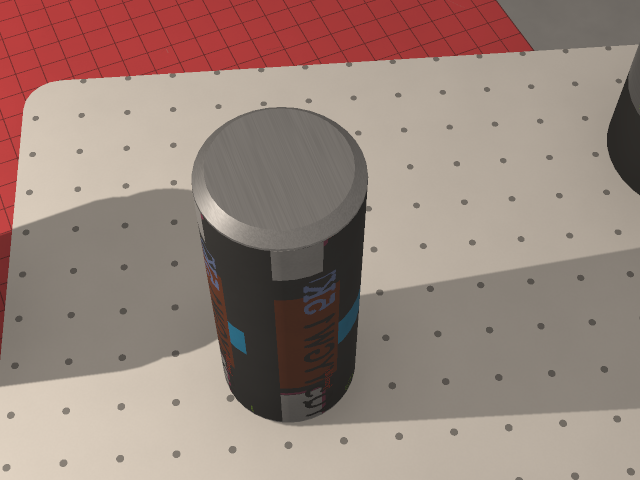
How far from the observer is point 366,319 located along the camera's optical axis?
430 millimetres

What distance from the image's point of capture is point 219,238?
0.990 feet

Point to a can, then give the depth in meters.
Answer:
(283, 256), 0.298 meters

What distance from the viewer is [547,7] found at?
4.539 feet

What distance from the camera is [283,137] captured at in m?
0.31

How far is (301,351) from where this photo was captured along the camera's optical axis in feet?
1.15

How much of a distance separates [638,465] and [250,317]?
0.17 m

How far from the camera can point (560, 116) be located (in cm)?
49.0

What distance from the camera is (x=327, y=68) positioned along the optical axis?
0.51 meters

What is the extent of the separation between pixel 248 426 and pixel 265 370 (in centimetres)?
4.9

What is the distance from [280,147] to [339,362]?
99 mm

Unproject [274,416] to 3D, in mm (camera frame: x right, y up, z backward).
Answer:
(-18, -68, -397)

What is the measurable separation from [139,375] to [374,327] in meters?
0.10

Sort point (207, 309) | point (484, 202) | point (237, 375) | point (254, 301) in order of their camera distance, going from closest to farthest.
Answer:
point (254, 301) < point (237, 375) < point (207, 309) < point (484, 202)

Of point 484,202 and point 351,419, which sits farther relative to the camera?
point 484,202

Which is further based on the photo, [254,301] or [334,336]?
[334,336]

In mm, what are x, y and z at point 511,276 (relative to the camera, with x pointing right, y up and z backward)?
(82, -16, -441)

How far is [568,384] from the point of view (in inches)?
16.30
